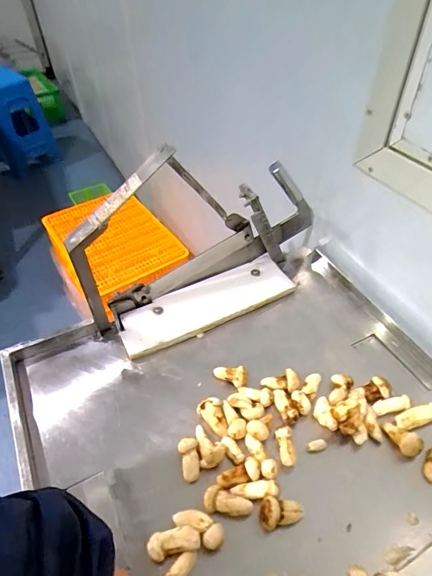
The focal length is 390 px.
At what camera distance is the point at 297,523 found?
46.5cm

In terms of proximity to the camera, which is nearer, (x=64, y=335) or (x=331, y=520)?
(x=331, y=520)

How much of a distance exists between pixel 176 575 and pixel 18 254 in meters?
2.08

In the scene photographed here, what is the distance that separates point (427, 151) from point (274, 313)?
335 millimetres

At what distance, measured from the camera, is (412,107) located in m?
0.50

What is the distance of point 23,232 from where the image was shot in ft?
6.63

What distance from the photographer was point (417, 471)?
0.50 m

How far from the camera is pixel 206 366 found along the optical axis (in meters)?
0.61

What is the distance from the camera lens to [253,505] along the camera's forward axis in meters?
0.48

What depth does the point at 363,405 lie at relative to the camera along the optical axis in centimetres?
52.2

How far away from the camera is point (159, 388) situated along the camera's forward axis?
589mm

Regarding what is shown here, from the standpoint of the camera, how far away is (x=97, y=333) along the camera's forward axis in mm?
647

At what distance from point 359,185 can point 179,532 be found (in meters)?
0.56

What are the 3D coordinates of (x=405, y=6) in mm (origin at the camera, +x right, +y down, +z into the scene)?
(231, -343, 469)

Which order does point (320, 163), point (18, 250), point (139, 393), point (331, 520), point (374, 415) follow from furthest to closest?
point (18, 250)
point (320, 163)
point (139, 393)
point (374, 415)
point (331, 520)

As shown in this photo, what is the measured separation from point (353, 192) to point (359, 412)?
1.177ft

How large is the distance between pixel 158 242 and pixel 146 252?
85mm

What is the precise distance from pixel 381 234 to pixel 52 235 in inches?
51.08

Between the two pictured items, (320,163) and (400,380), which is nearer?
(400,380)

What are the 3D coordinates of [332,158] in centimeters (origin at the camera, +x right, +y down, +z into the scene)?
(22.0, -24.5, 72.7)

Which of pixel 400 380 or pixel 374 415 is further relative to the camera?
pixel 400 380

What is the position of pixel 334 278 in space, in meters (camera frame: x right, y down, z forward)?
(0.229, -0.017, 0.740)

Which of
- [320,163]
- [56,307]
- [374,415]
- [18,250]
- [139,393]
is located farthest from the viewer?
[18,250]
